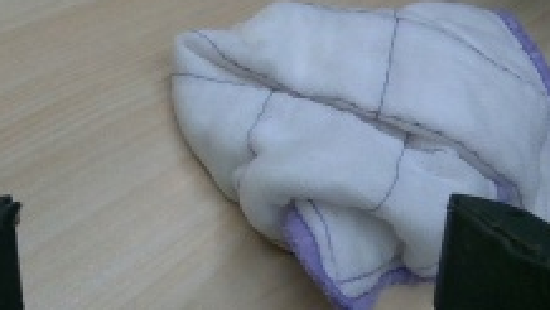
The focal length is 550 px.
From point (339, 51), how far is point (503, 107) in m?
0.054

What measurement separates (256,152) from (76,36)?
0.086m

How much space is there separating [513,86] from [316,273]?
0.098m

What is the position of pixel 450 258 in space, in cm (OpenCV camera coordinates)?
(2.7, 1.7, 9.2)

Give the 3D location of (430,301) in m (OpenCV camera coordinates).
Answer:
(0.046, 0.045, 0.174)

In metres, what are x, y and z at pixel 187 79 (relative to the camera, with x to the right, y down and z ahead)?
(-0.030, -0.026, 0.188)

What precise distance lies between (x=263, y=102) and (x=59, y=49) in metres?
0.078

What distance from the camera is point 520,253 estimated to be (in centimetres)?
7.9

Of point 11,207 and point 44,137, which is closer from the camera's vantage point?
point 11,207

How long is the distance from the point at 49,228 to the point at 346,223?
0.082 m

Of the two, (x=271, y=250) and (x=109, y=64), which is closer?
(x=271, y=250)

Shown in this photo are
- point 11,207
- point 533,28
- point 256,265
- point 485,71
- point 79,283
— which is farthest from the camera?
point 533,28

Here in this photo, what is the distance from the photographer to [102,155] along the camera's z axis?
16.6 cm

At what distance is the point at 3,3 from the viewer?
19.4 centimetres

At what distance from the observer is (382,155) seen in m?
0.161

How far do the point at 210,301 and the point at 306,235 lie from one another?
1.25 inches

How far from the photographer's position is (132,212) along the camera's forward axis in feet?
0.514

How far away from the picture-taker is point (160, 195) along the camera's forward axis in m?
0.164

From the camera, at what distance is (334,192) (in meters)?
0.151

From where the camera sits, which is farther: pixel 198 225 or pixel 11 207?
pixel 198 225

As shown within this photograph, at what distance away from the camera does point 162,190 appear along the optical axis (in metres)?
0.166

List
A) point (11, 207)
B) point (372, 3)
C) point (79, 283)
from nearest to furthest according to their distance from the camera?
point (11, 207) < point (79, 283) < point (372, 3)

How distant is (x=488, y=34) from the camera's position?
222 mm
